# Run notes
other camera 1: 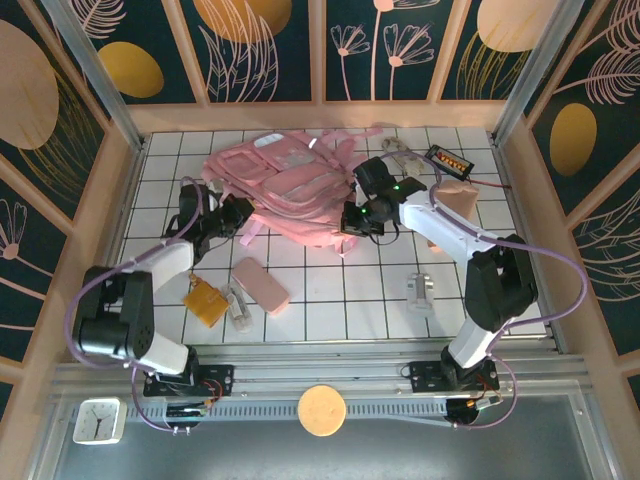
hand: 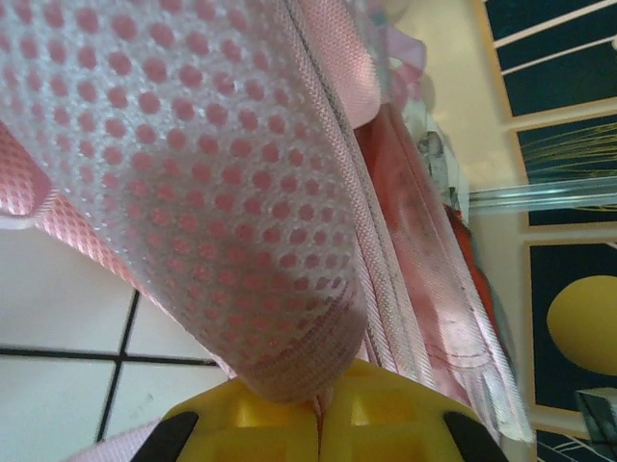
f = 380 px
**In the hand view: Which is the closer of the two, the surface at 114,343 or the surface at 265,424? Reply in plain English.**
That would be the surface at 265,424.

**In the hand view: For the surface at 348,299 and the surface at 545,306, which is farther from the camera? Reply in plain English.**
the surface at 545,306

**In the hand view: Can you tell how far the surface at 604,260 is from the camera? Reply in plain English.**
That's 71.7 centimeters.

